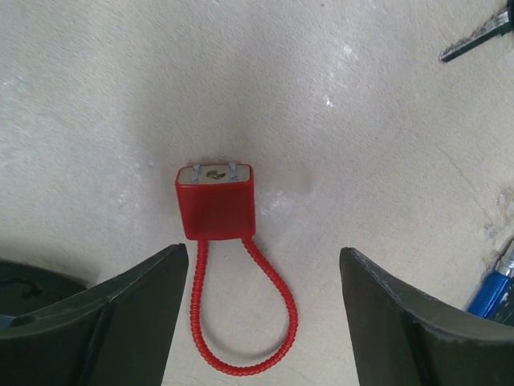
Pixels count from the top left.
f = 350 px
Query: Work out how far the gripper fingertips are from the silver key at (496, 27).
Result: Approx. 14.8 cm.
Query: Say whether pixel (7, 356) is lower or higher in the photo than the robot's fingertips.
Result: Lower.
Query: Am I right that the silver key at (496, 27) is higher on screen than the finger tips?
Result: Yes.
